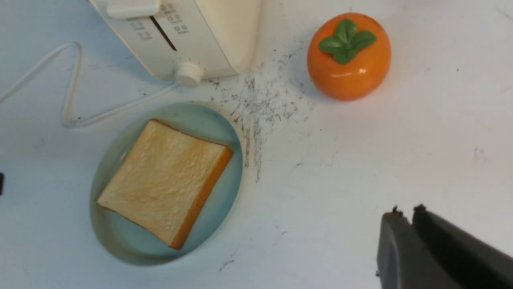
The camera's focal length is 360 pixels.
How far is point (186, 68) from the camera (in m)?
0.41
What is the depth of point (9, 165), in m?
0.53
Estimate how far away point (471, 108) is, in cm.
34.7
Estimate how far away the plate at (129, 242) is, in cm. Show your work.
True span ≈ 19.3 cm
Opposite edges: (103, 245), (229, 123)
Span in the image = √((229 − 103)² + (245 − 123)²) = 175 px
Depth = focal length × true span ÷ span in the image = 360 × 19.3 ÷ 175 = 39.7 cm
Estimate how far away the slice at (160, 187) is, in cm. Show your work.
True span ≈ 11.1 cm
Opposite edges: (138, 225), (191, 136)
Span in the image = √((191 − 138)² + (225 − 136)²) = 104 px
Depth = focal length × true span ÷ span in the image = 360 × 11.1 ÷ 104 = 38.4 cm
